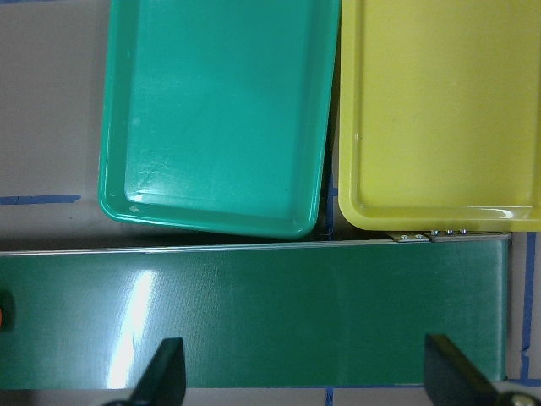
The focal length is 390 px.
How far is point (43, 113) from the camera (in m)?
0.471
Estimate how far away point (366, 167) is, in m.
0.457
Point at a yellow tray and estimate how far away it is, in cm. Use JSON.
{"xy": [440, 154], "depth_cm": 45.4}
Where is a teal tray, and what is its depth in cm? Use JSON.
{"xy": [218, 84], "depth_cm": 45.7}
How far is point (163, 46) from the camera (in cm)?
45.6
